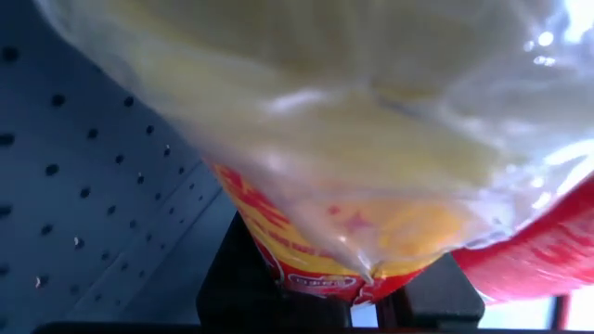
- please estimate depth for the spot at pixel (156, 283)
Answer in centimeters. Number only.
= 25.6
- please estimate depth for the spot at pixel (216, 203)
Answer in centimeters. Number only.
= 29.1
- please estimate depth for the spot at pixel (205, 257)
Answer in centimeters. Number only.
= 27.1
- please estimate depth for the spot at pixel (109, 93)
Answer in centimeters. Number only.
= 15.3
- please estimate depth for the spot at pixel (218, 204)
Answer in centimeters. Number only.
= 29.2
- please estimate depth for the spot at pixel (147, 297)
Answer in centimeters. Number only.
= 25.1
